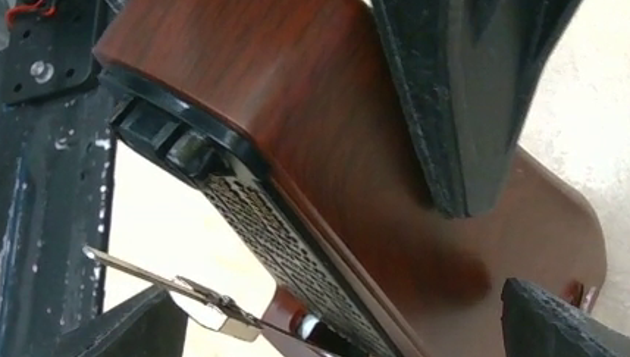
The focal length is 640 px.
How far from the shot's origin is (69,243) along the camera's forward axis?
1.160 ft

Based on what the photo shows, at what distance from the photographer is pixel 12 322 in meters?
0.35

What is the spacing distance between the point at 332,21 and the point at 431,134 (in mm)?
23

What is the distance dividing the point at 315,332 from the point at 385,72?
13.0 centimetres

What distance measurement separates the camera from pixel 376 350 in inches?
6.81

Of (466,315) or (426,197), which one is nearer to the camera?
(426,197)

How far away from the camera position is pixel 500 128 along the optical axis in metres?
0.11

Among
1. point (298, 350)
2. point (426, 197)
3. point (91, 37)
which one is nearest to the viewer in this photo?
point (426, 197)

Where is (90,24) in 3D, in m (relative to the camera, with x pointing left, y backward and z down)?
(0.137, -0.404, -0.094)

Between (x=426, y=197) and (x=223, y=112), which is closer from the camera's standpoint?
(x=223, y=112)

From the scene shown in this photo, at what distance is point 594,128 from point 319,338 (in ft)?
0.50

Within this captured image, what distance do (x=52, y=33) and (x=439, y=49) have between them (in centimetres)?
38.3

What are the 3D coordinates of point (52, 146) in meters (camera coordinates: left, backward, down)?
(0.155, -0.386, -0.019)

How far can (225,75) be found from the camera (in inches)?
3.49

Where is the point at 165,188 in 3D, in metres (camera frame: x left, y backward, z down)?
(0.080, -0.346, 0.006)

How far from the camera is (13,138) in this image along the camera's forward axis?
39.8 cm

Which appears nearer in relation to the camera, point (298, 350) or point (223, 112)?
point (223, 112)

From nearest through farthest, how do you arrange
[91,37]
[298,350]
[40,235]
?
[298,350]
[40,235]
[91,37]

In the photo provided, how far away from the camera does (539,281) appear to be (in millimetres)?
177

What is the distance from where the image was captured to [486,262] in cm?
14.7

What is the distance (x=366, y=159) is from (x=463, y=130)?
0.02m

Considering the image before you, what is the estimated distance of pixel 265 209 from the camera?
106mm

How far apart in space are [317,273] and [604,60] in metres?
0.21
